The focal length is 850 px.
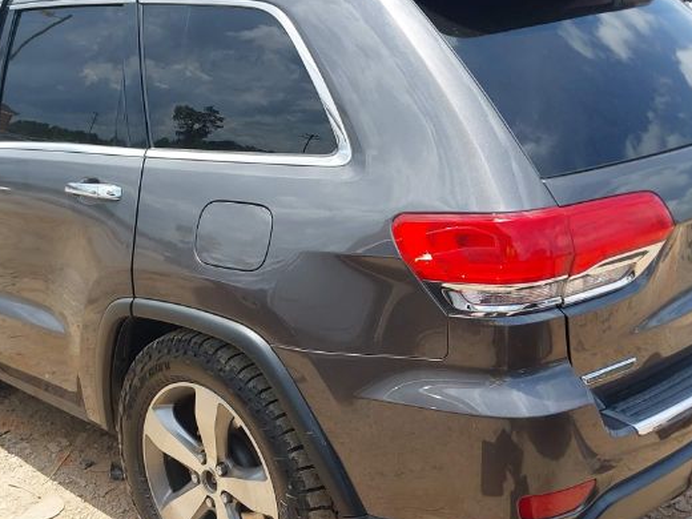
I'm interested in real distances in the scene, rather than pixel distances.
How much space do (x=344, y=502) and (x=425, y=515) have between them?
0.21 m

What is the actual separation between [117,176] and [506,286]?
1296 millimetres

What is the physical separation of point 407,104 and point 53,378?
1751 millimetres

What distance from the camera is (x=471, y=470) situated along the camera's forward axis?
1.91 m

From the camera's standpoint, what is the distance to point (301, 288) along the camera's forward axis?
2053 mm

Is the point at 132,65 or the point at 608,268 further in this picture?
the point at 132,65

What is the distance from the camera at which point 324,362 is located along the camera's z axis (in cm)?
204

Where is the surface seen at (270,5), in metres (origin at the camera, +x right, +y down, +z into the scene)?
(-0.20, -0.69, 2.30)

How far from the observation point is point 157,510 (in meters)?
2.67

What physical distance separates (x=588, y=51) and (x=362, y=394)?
107cm

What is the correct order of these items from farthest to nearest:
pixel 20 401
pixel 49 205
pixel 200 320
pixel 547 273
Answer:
pixel 20 401
pixel 49 205
pixel 200 320
pixel 547 273

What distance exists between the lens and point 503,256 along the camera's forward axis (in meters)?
1.84

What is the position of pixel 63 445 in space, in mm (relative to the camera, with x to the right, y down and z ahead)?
(-1228, 807, 3588)

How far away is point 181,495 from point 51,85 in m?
1.48

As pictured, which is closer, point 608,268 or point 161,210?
point 608,268

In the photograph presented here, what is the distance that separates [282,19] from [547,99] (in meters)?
0.72

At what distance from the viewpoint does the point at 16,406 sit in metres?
3.92

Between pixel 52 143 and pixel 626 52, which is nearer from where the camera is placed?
pixel 626 52

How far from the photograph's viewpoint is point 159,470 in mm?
2663

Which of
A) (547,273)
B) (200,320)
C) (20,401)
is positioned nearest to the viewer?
(547,273)

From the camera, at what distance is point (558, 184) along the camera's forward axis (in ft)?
6.30

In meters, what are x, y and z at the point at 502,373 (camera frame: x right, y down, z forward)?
(0.34, 0.25, 1.87)

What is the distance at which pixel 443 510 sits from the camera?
2.00 meters
